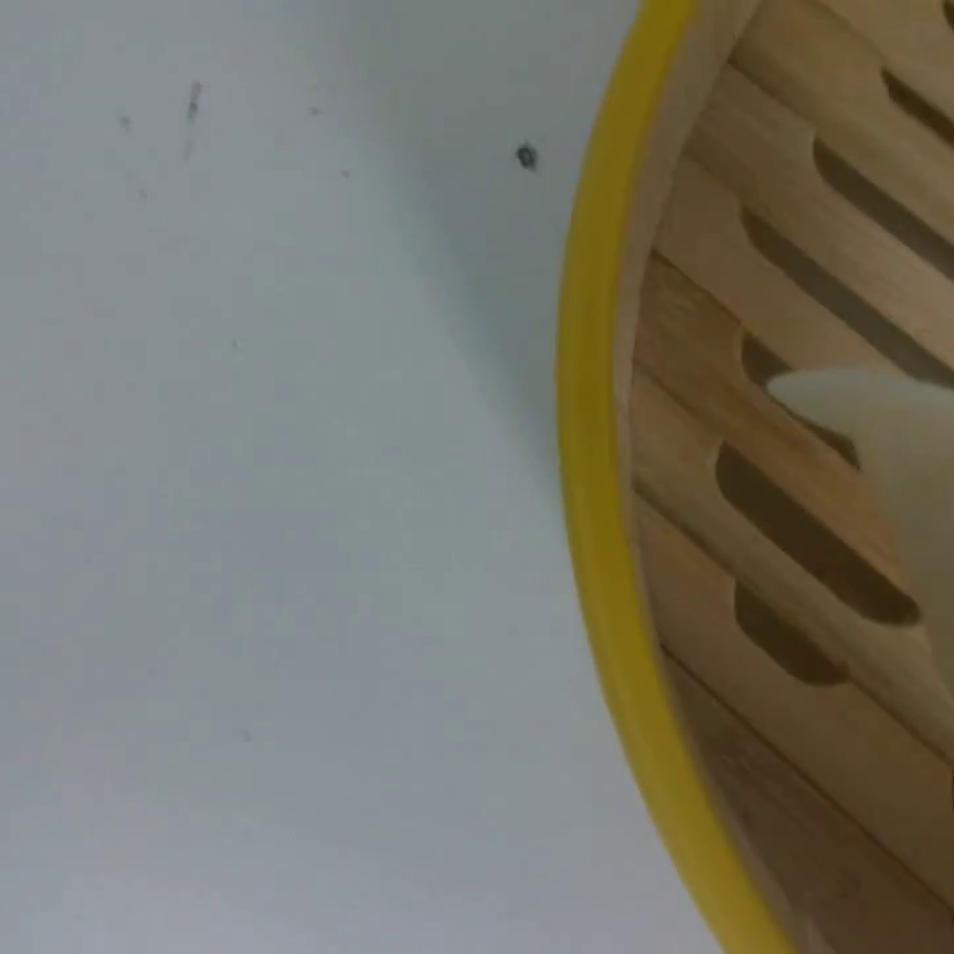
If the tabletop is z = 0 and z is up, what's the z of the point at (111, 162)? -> 0 inches
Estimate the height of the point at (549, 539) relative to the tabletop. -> 0 inches
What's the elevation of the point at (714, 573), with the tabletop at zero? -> 1 inch
